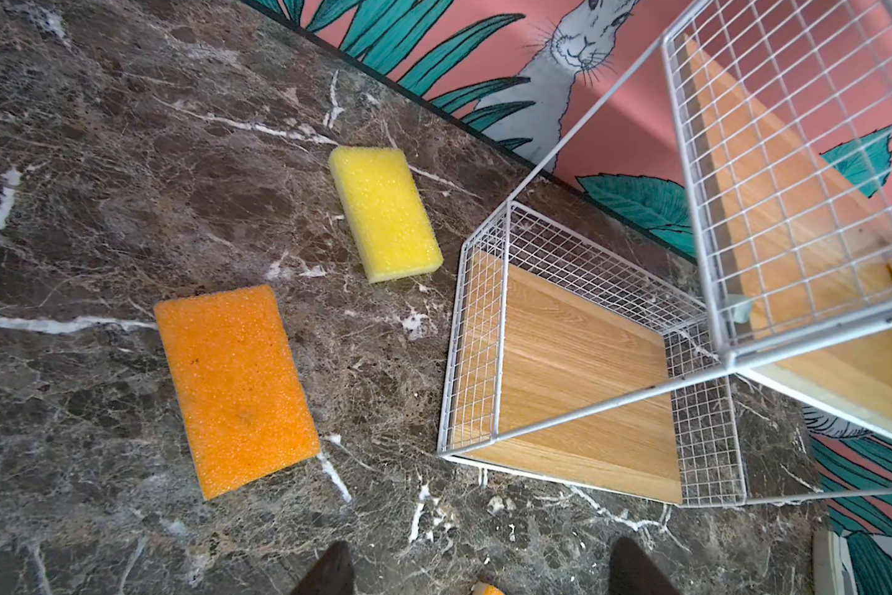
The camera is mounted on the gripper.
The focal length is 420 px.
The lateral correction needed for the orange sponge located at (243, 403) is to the left.
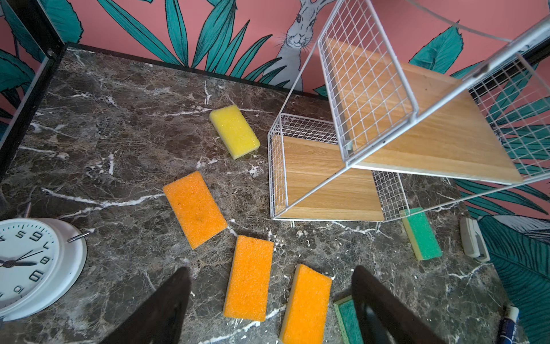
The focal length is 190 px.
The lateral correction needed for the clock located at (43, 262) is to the left.
